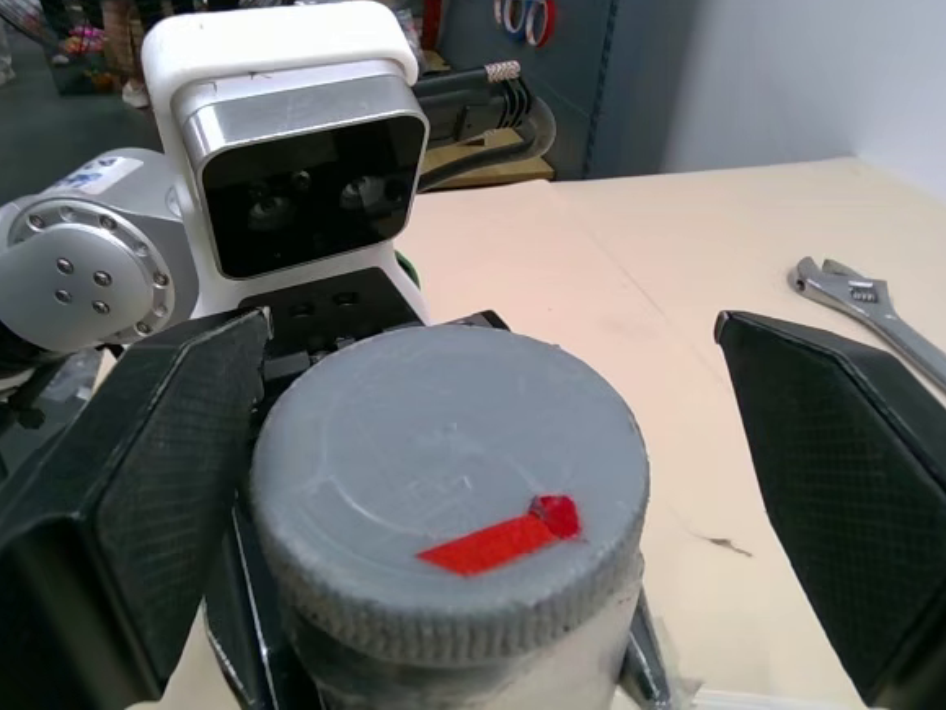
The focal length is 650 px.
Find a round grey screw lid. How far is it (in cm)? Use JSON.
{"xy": [449, 488], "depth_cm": 7.2}
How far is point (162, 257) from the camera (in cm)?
20.8
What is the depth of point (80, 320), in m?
0.215
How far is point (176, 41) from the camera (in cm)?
10.5
